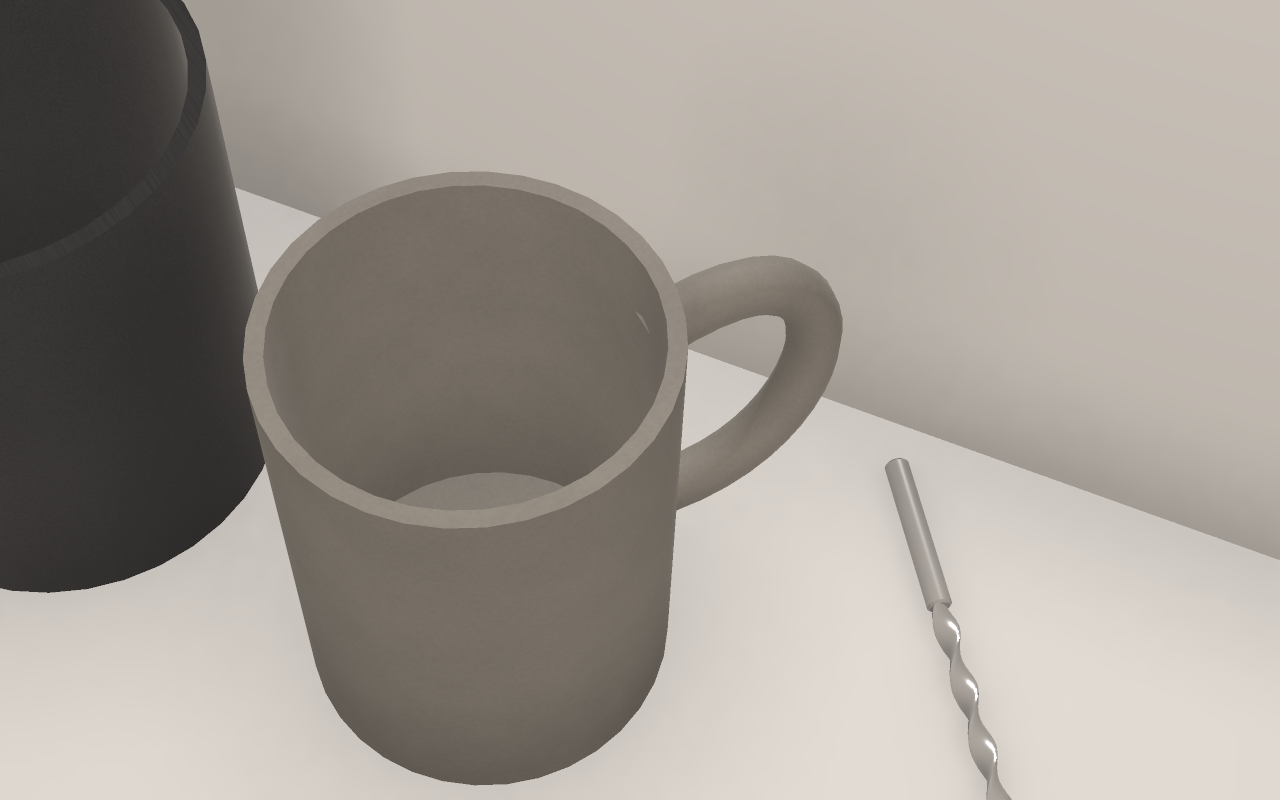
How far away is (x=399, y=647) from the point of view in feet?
1.008

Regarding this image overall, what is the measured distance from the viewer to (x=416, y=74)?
369mm

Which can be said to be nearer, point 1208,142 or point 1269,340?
point 1208,142

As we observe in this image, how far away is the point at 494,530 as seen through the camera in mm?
275

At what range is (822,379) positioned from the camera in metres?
0.346

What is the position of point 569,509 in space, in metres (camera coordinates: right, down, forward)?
(-0.010, 0.016, 0.277)

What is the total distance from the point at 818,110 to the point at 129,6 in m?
0.122

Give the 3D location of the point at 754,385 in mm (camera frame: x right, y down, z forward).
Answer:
(24, -3, 398)

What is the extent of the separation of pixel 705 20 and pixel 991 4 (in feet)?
0.169

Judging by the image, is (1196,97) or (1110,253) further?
(1110,253)

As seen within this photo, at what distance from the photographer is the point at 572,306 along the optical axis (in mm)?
329

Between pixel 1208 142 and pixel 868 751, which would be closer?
pixel 1208 142

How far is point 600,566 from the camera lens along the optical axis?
29.7cm

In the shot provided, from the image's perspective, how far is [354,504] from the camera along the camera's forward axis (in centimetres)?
27.5

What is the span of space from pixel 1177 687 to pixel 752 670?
0.079m

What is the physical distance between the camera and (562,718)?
332mm

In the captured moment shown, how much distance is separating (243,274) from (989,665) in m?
0.156
